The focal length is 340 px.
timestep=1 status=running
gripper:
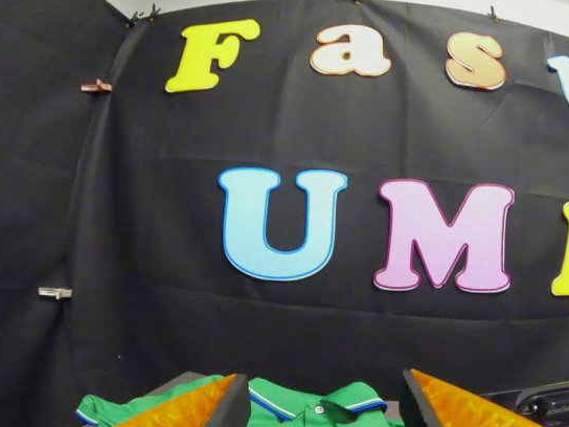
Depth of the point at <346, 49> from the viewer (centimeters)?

Roughly 89.1 centimeters

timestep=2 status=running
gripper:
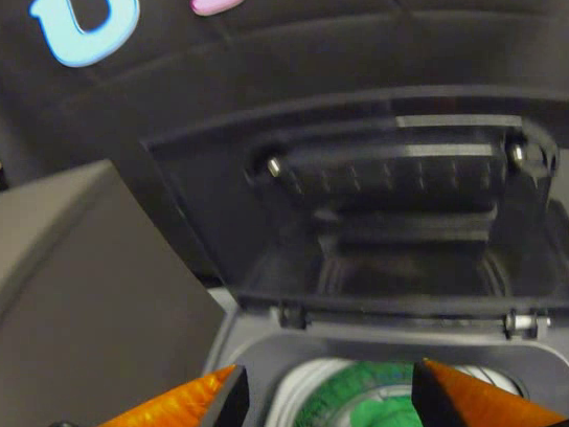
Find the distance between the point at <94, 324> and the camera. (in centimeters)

Roughly 23.5 centimeters

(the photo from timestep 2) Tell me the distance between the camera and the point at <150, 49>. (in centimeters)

Roughly 60.1 centimeters

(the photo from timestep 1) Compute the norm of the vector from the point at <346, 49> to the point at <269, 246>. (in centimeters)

Roughly 68.1 centimeters

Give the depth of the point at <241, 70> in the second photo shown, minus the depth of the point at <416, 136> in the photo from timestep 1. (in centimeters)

-20.9 centimeters

